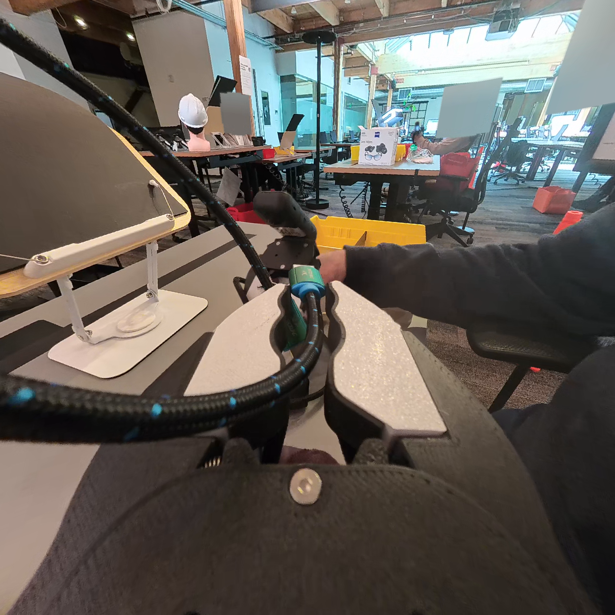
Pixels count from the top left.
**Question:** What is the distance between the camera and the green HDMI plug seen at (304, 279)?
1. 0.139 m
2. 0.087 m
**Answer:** 1

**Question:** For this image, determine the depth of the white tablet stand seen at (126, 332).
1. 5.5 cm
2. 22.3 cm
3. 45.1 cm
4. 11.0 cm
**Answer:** 3

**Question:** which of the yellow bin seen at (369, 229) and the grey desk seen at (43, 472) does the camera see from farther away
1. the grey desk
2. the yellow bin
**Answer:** 2

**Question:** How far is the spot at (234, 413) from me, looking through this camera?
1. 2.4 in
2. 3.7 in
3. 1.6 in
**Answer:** 1

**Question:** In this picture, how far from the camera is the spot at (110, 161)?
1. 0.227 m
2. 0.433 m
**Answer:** 2

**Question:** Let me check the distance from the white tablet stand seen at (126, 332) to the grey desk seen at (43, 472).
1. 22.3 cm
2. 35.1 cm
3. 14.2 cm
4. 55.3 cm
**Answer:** 1

